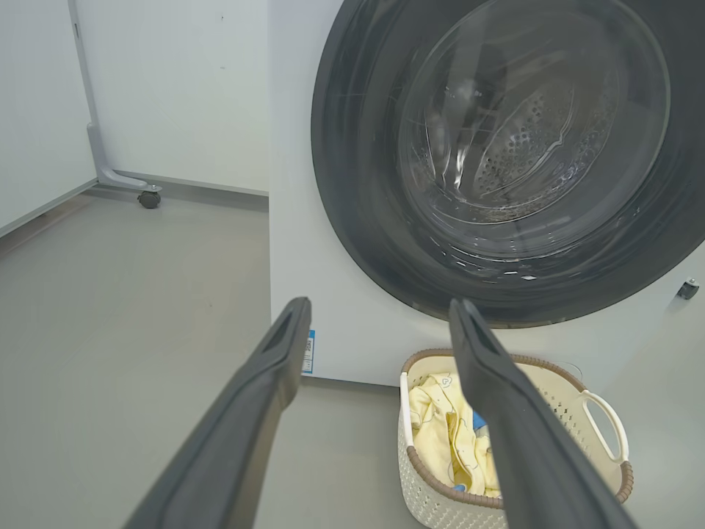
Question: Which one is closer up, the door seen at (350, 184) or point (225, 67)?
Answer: The door seen at (350, 184).

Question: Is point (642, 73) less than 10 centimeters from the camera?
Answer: No.

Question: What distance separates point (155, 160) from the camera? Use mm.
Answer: 1157 millimeters.

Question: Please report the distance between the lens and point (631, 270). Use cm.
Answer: 41.8 centimeters.

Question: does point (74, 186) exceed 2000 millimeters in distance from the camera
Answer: No.

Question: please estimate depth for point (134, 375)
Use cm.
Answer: 64.8 centimeters.

